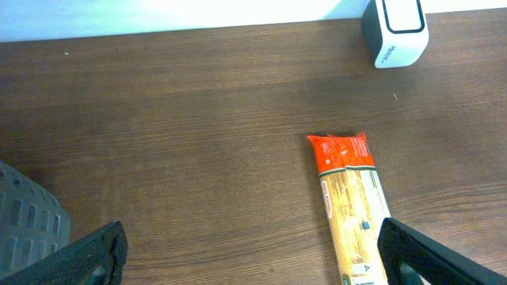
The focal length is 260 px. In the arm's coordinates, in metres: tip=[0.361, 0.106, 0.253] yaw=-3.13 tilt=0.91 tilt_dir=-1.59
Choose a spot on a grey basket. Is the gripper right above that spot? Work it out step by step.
Grey basket: at (34, 218)
Where the gripper would land: (243, 259)
Gap right in the image ≈ -0.214 m
Gap up in the image ≈ 0.031 m
Image right, in the arm's axes = (cos(yaw), sin(yaw)) = (cos(-3.13), sin(-3.13)) = (-1.000, -0.012)
Image up, in the arm's axes = (-sin(yaw), cos(yaw)) = (0.012, -1.000)
Move = gap right × image right + gap up × image up = -0.214 × (-1.000, -0.012) + 0.031 × (0.012, -1.000) = (0.214, -0.028) m
Target = tip + move = (0.361, 0.106) + (0.214, -0.028) = (0.575, 0.078) m
Distance to move = √(0.214² + (-0.028)²) = 0.216 m
Lined up (within 0.02 m)? 0.216 ≥ 0.02, so no
